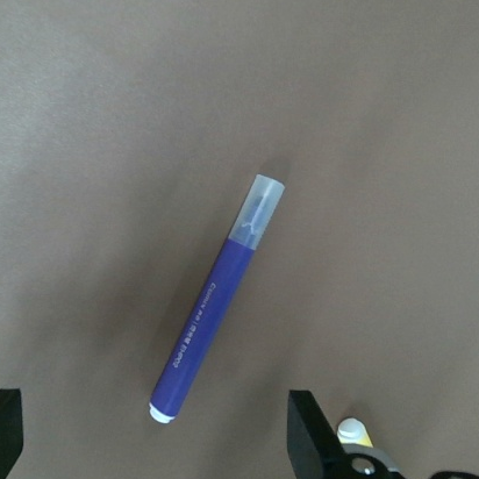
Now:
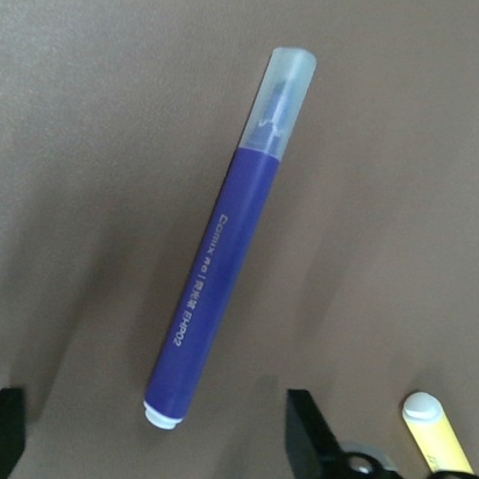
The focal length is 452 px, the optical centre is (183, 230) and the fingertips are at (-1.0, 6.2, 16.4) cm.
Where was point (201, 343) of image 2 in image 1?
[193, 365]
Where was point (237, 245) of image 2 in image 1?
[222, 303]
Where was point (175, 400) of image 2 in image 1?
[171, 403]
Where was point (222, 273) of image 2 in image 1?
[211, 320]
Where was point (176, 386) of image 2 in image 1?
[172, 394]
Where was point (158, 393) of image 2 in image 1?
[159, 399]
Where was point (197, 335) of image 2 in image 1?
[190, 360]
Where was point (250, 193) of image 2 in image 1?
[232, 270]
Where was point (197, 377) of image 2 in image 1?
[187, 389]
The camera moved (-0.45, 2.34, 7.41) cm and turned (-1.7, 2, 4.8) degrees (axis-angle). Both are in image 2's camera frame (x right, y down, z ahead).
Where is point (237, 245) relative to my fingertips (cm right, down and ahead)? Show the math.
Match in image 1: (222, 303)
Lens distortion: small
Corrected for the turn = (222, 303) rotated by (1.7, -2, -4.8) degrees = (211, 286)
Disparity in y = 286 - 245 = 41 px
Pixels from centre = 286 - 230 = 56 px
Depth = (focal length * move down - pixels from centre * move ahead) / disparity = (452 * 2.34 - 56 * 7.41) / 41 = (1057.68 - 414.96) / 41 = 642.72 / 41 = 15.7 cm
Right of the camera = (x - centre x) * depth / focal length = (237 - 183) * 15.7 / 452 = 1.9 cm
Down from the camera = (y - centre y) * depth / focal length = (245 - 230) * 15.7 / 452 = 0.5 cm
Offset = (right, down, depth) - fingertips = (1.9, 0.5, 15.7) - (-1.0, 6.2, 16.4) = (2.9, -5.7, -0.7) cm
Between the fingers? no
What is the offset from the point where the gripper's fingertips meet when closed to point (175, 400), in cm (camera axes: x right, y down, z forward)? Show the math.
Match in image 1: (171, 403)
Lens distortion: small, but the point shifts too little to triangulate reliably
Depth by eye ≈ 15.0 cm
Right of the camera = (x - centre x) * depth / focal length = (175 - 183) * 15.0 / 452 = -0.3 cm
Down from the camera = (y - centre y) * depth / focal length = (400 - 230) * 15.0 / 452 = 5.6 cm
Offset = (right, down, depth) - fingertips = (-0.3, 5.6, 15.0) - (-1.0, 6.2, 16.4) = (0.7, -0.6, -1.4) cm
Between the fingers? yes
